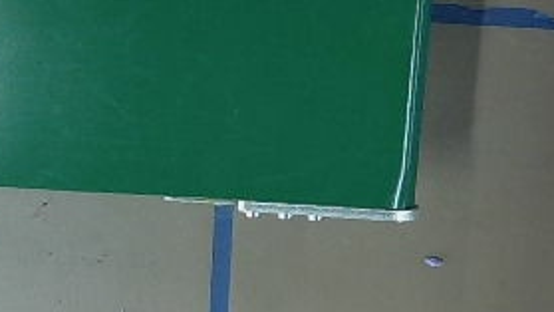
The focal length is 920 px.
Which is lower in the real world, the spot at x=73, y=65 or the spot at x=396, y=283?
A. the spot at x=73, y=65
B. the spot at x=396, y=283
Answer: B
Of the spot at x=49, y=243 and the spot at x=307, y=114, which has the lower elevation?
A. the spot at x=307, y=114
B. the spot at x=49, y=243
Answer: B
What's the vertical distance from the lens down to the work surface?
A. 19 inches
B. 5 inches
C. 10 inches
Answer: A
